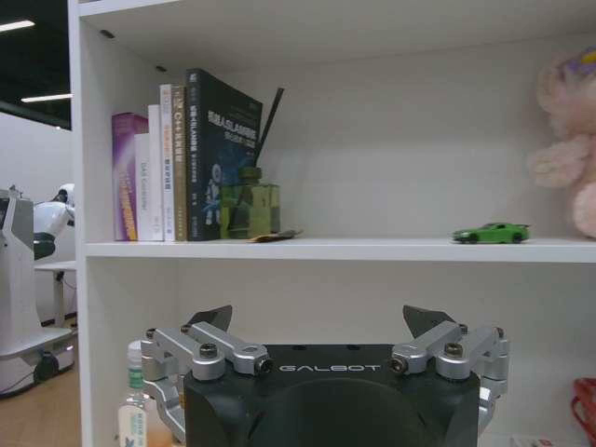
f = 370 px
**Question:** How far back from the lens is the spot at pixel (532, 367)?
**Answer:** The distance from the camera to the spot at pixel (532, 367) is 61.4 centimeters.

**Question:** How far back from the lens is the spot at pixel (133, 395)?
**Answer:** The distance from the camera to the spot at pixel (133, 395) is 50.2 centimeters.

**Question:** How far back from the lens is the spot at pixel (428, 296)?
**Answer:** The distance from the camera to the spot at pixel (428, 296) is 65.0 centimeters.

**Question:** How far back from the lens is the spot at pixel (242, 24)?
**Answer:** The distance from the camera to the spot at pixel (242, 24) is 54.1 centimeters.

